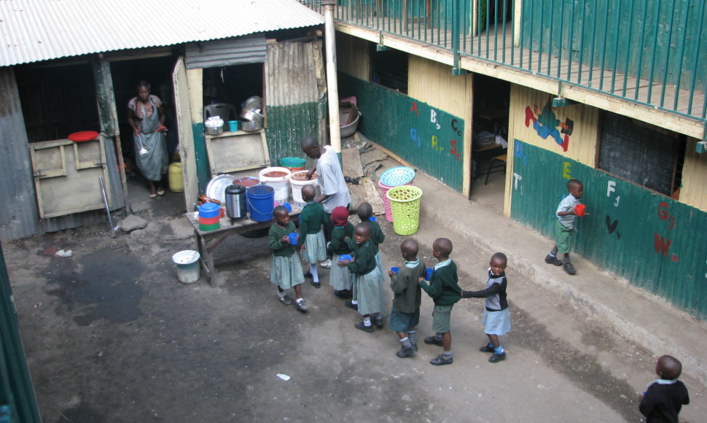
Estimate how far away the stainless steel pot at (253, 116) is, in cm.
1177.3
